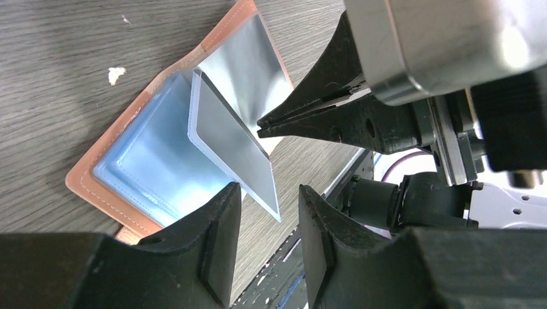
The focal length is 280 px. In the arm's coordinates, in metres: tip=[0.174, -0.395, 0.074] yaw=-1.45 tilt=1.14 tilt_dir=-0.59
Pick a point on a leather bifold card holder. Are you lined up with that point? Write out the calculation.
Leather bifold card holder: pixel (181, 146)
Going straight down, the gripper lands at: (249, 186)
Gap right in the image: about -0.022 m
Gap up in the image: about 0.022 m
Image right, in the arm's axes = (cos(yaw), sin(yaw)) = (cos(-1.45), sin(-1.45)) = (0.121, -0.993)
Image up, in the arm's axes = (-sin(yaw), cos(yaw)) = (0.993, 0.121)
Move = gap right * image right + gap up * image up = -0.022 * (0.121, -0.993) + 0.022 * (0.993, 0.121) = (0.019, 0.025) m
Goal = tip + move = (0.174, -0.395) + (0.019, 0.025) = (0.193, -0.370) m
Length of the move = sqrt(0.019^2 + 0.025^2) = 0.031 m
Lined up (within 0.02 m)? 0.031 >= 0.02, so no
